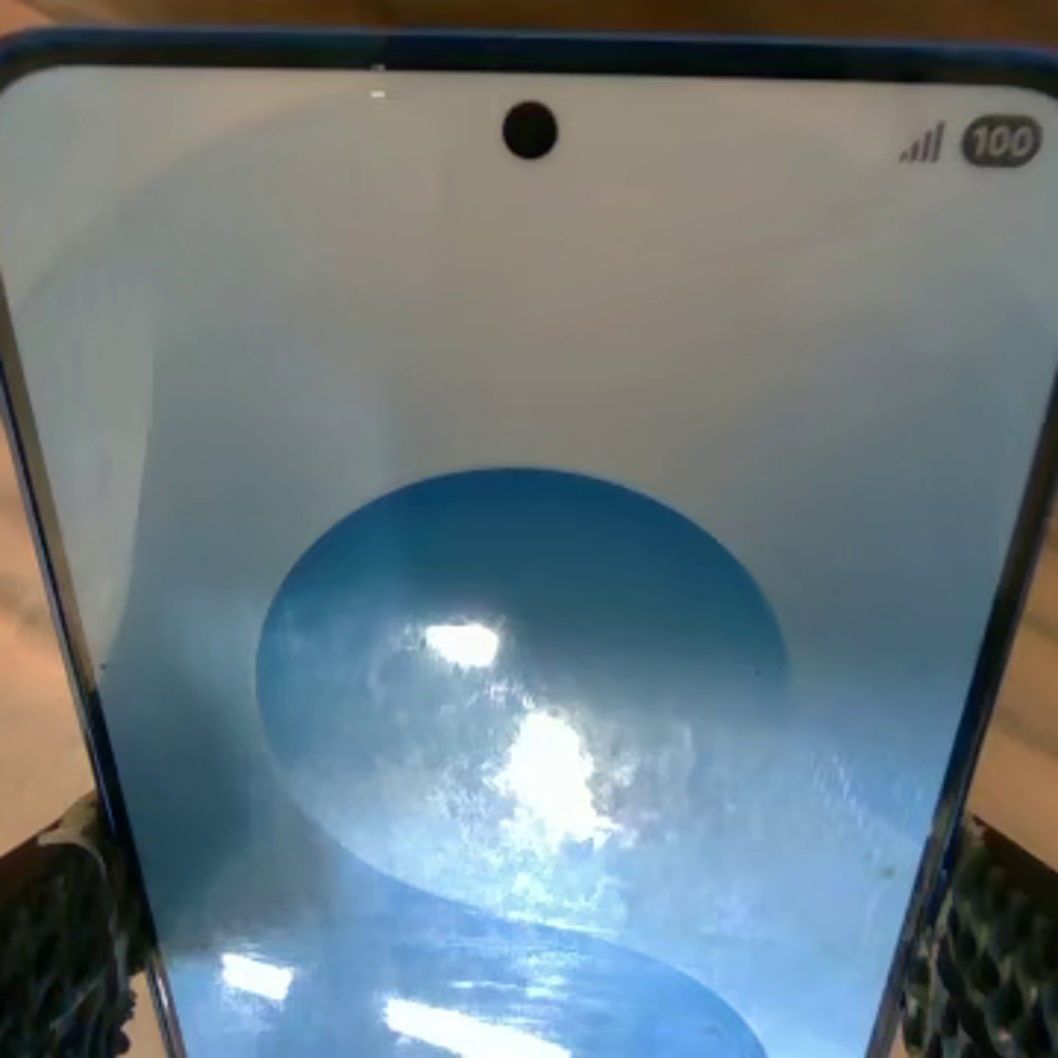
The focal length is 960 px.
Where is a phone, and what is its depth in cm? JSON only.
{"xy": [545, 348], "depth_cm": 6.5}
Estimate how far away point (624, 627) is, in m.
0.075
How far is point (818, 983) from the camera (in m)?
0.091
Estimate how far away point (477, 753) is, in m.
0.080
